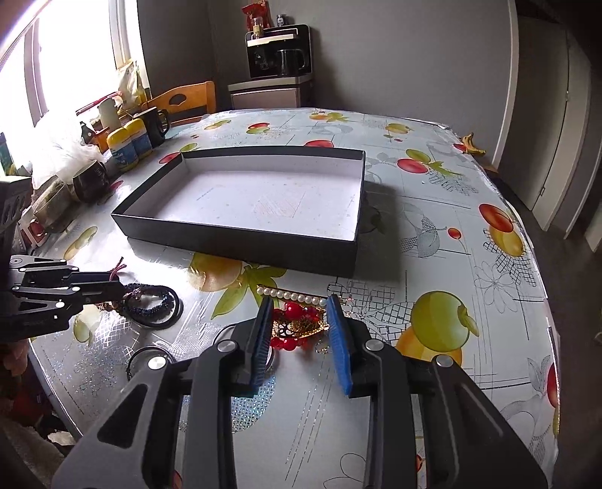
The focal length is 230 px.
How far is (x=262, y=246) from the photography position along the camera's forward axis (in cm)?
18.3

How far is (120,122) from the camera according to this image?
515 mm

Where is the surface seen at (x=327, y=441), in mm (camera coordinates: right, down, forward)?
(18, 116, 101)

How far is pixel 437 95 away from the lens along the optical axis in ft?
3.184

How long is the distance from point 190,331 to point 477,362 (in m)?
0.223

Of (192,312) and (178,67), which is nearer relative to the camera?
(192,312)

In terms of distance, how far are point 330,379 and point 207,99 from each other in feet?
3.020

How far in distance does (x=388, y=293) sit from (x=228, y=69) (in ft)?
5.610

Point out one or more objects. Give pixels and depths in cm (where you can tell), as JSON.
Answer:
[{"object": "red-bead brooch", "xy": [297, 320]}, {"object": "black box", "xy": [240, 240], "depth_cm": 18.5}]

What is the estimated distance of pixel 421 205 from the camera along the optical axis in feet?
0.807

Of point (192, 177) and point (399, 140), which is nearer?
point (192, 177)

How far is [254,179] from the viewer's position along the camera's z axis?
0.997 feet

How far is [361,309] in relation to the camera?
16.5 cm

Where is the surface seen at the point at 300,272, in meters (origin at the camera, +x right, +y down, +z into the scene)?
(0.002, 0.021, 0.194)

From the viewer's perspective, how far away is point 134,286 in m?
0.187

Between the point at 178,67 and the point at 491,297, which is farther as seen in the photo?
the point at 178,67

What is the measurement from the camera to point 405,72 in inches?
37.30

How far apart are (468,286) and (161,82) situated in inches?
57.63
